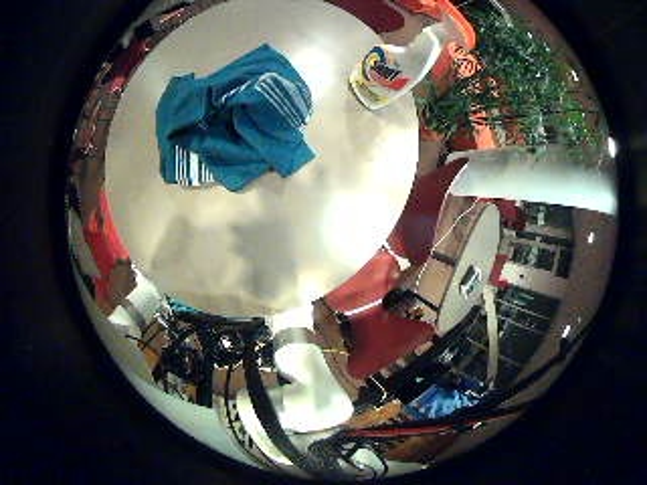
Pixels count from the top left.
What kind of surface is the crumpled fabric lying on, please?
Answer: It is lying on a pale, round tabletop.
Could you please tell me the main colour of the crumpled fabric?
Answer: The fabric is mainly teal blue.
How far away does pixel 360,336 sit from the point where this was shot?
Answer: 642 mm
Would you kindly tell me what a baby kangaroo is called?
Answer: A joey
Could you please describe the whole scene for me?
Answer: This is a fisheye view of an indoor space, with a crumpled piece of fabric and a bottle on a pale round table. Around the table there are red seats, some white and black equipment with cables, and a leafy green plant. Another round table can be seen further back.
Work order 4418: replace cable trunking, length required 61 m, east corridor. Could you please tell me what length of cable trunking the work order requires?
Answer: The work order requires 61 m of cable trunking.
